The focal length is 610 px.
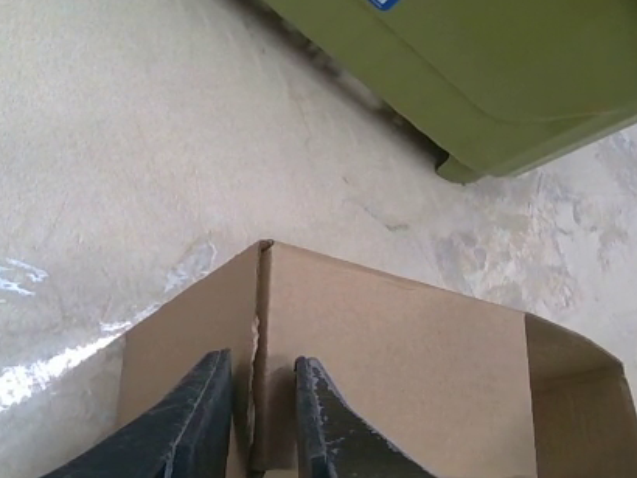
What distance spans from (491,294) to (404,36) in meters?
0.167

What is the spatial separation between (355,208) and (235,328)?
185 mm

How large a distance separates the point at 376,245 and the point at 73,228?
16.1 cm

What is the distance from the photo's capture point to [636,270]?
0.508 metres

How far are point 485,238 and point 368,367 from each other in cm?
25.1

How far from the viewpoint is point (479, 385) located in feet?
0.619

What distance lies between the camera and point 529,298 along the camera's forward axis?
400 mm

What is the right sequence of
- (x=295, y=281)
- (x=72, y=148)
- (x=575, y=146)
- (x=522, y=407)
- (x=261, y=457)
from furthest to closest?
(x=575, y=146) → (x=72, y=148) → (x=522, y=407) → (x=295, y=281) → (x=261, y=457)

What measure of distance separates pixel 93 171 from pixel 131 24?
0.083 meters

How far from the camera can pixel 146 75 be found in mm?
279

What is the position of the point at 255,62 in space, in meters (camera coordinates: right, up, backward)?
(-0.034, 0.093, -0.324)

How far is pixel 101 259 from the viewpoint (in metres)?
0.233

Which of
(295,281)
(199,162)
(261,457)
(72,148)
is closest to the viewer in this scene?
(261,457)

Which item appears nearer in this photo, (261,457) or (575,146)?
(261,457)

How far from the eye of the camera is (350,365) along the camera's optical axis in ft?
0.527

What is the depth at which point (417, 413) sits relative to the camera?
0.169m

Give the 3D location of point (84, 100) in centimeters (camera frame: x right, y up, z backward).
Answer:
(-9.9, 5.9, -25.5)

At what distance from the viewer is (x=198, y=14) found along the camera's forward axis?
0.312 meters

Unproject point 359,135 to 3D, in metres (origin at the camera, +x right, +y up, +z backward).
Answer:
(0.023, 0.059, -0.355)

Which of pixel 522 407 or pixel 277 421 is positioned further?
pixel 522 407

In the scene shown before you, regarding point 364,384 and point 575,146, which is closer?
point 364,384

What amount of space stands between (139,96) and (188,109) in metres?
0.024

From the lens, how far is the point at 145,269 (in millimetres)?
243
